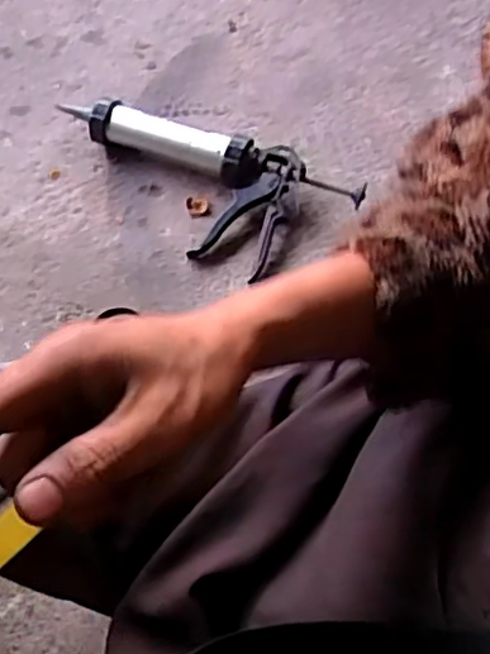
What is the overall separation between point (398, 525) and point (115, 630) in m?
0.237

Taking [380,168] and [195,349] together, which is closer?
[195,349]

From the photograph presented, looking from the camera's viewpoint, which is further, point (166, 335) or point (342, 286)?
point (342, 286)

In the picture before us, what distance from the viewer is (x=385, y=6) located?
47.81 inches

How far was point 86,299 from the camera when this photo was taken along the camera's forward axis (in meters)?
0.917

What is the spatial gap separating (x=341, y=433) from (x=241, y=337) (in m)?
0.196

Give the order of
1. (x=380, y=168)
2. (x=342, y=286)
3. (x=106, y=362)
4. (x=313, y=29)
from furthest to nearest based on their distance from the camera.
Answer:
(x=313, y=29) → (x=380, y=168) → (x=342, y=286) → (x=106, y=362)

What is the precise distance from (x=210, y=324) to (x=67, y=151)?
0.835m

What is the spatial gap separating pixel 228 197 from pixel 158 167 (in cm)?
12.8

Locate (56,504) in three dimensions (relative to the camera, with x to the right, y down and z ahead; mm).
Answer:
(-69, 64, 249)

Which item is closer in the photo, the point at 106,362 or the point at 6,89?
the point at 106,362

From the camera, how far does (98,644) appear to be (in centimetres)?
73.0

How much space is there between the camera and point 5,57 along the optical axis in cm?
116.1

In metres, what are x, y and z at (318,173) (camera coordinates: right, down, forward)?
(0.101, -0.224, 1.042)

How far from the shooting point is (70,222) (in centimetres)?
99.4

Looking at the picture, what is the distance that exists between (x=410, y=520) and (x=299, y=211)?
63.1cm

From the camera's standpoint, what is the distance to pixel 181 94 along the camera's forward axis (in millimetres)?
1109

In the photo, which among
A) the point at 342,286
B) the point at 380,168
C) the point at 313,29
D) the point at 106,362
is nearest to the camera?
the point at 106,362

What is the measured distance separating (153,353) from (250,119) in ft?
2.864

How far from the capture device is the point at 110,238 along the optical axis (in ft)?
3.208

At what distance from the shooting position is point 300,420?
49.4 cm

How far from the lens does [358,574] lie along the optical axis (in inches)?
16.79

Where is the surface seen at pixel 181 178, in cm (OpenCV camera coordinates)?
(-9.8, -22.1, 103.5)
